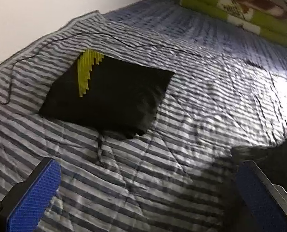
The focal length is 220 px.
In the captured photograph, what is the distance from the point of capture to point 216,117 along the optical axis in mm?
498

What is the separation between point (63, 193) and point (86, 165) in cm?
6.3

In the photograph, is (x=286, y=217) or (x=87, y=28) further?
(x=87, y=28)

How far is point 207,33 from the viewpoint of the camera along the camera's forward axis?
3.264 feet

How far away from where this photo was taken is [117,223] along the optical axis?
0.930 ft

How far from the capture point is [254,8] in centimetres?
118.0

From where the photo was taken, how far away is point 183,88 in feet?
1.861

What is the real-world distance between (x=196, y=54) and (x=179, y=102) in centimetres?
31.7

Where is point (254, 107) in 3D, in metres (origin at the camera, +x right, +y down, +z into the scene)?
(0.305, -0.018, 0.557)

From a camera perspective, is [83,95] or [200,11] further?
[200,11]

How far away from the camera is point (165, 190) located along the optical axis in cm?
33.6

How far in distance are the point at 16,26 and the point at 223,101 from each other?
593 mm

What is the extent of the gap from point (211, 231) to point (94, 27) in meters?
0.731

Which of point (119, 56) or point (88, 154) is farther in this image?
point (119, 56)

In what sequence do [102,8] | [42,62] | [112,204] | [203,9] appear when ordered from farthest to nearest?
[203,9] > [102,8] > [42,62] > [112,204]

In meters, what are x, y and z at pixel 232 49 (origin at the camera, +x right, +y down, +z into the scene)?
(0.396, -0.291, 0.898)

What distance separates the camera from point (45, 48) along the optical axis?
23.08 inches

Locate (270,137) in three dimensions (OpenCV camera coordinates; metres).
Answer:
(0.308, 0.058, 0.474)

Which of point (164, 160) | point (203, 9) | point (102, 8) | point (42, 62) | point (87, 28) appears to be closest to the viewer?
point (164, 160)

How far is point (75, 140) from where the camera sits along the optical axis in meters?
0.380

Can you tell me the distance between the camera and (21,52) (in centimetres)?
53.9

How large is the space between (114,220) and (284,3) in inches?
70.82

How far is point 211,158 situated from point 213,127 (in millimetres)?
88
